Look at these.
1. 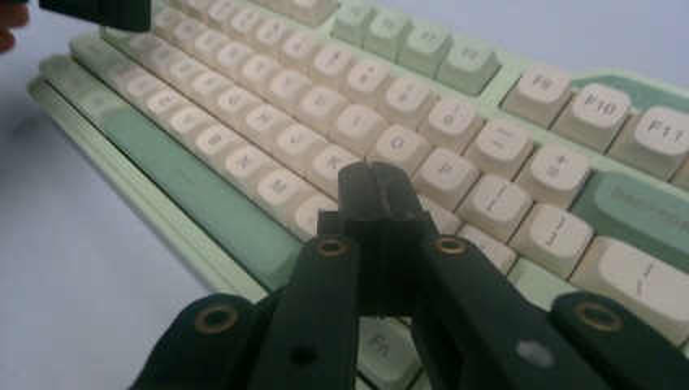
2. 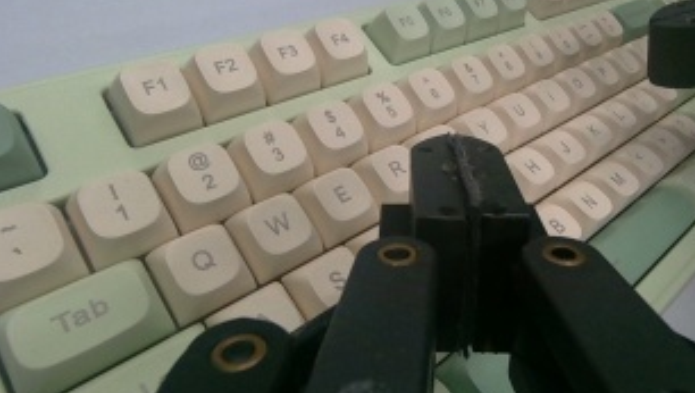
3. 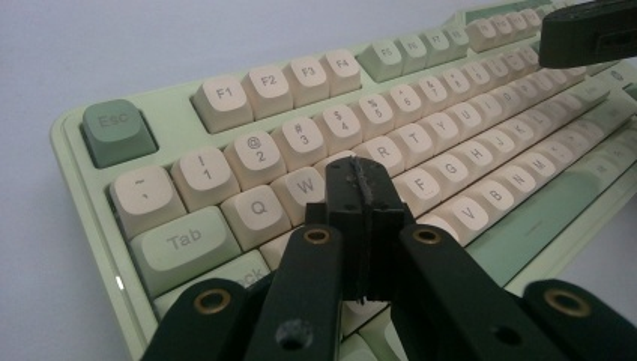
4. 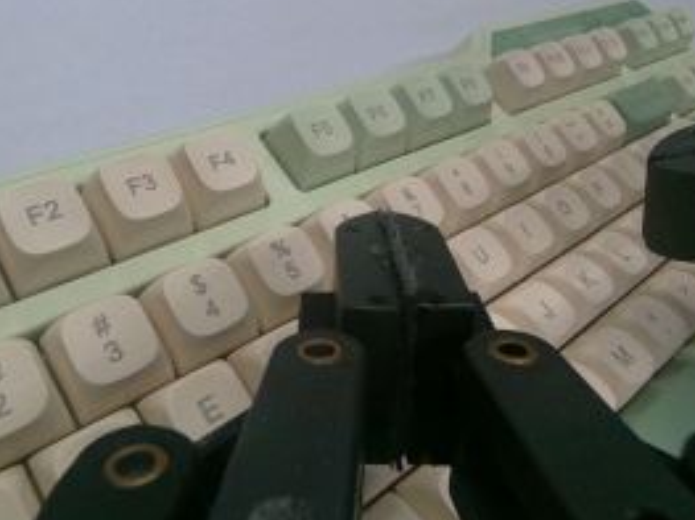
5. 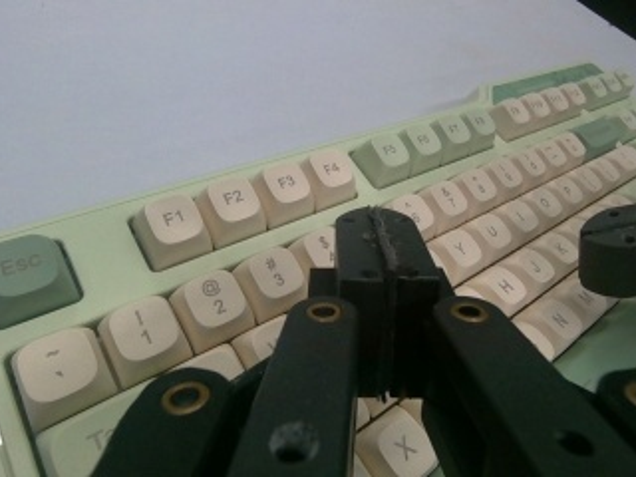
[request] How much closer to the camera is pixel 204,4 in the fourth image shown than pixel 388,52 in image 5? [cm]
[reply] 7.1 centimeters
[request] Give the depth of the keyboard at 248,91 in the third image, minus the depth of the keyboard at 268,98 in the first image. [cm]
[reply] -2.4 centimeters
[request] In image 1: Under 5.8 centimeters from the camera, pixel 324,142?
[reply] no
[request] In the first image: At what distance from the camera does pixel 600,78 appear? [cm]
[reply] about 12.9 centimeters
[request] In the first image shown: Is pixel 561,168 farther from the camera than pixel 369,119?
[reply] no
